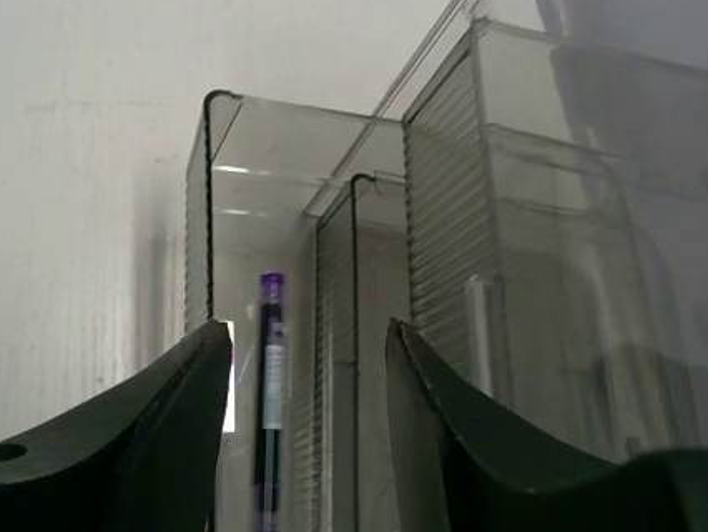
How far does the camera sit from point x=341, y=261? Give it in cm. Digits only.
29.9

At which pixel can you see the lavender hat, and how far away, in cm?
lavender hat not visible

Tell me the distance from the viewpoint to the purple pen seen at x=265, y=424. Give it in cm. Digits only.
28.5

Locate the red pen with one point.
not found

